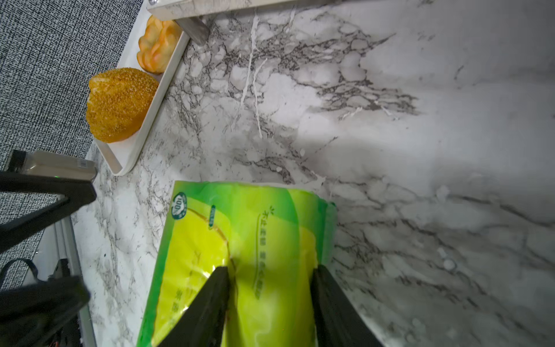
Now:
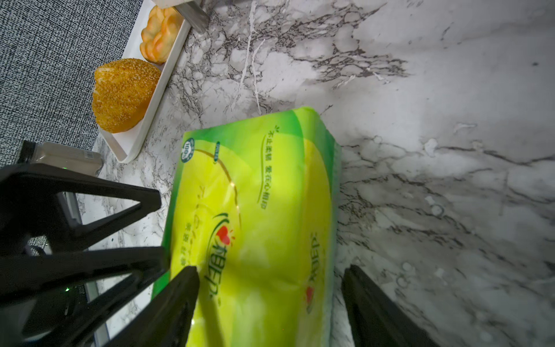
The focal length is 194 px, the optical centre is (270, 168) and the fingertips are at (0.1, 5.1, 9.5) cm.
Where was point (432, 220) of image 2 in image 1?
[444, 274]
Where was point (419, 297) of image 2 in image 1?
out of view
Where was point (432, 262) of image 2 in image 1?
[444, 321]
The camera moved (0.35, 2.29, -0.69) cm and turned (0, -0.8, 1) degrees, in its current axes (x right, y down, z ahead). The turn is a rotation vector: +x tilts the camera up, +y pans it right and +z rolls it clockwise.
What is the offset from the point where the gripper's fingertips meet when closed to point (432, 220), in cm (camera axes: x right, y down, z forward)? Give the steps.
Same point in image 1: (444, 274)
Lens distortion: small
With the camera's turn undone = (444, 274) rotated by (0, 0.8, -1) degrees = (451, 272)
Parallax in y = 272 − 220 = 52 px
Pixels from centre = 272 − 168 = 104 px
Depth = (focal length × move down − pixels from centre × move ahead) ÷ parallax = (194 × 2.29 − 104 × (-0.69)) ÷ 52 = (444.26 − (-71.76)) ÷ 52 = 516.02 ÷ 52 = 9.9 cm
Right of the camera ≈ 8.3 cm
Down from the camera ≈ 2.5 cm
Offset = (right, down, depth) − fingertips = (8.3, 2.5, 9.9) − (0.1, 5.1, 9.5) = (8.2, -2.6, 0.4) cm
Between the fingers? no
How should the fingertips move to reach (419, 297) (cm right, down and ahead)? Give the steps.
Same point in image 1: out of view, so can't triangulate
Depth ≈ 10.1 cm
Right of the camera ≈ 7.8 cm
Down from the camera ≈ 6.2 cm
Offset = (right, down, depth) − fingertips = (7.8, 6.2, 10.1) − (0.1, 5.1, 9.5) = (7.7, 1.1, 0.6) cm
Between the fingers? no
